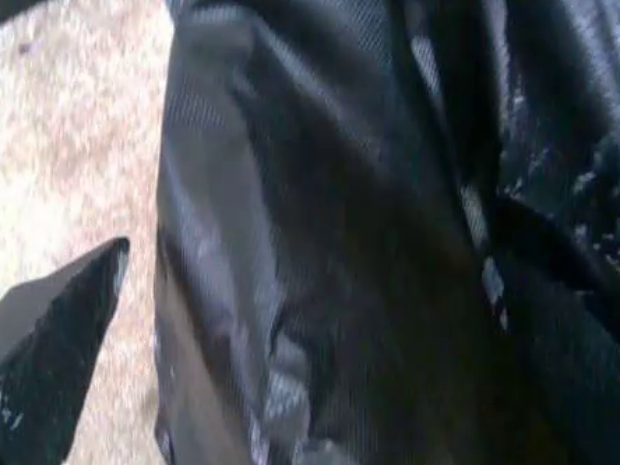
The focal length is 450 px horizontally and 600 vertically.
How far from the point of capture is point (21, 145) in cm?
37.5

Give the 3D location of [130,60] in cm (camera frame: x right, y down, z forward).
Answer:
(-16.2, -11.6, 40.0)

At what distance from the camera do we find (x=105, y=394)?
1.061 ft

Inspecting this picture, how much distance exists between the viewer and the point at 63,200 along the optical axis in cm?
36.4

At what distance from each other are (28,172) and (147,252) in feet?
0.408

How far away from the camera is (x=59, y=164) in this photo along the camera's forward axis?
1.220ft

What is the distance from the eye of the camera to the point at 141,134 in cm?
38.2

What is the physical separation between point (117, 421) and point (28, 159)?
190 mm

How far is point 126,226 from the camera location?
35.8 cm

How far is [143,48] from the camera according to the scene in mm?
404

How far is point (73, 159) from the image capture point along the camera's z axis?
0.374 meters

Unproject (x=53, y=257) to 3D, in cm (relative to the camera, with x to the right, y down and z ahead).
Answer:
(-20.8, 1.5, 34.9)

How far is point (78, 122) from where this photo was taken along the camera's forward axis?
0.383 m

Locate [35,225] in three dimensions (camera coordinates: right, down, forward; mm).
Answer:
(-228, -5, 357)
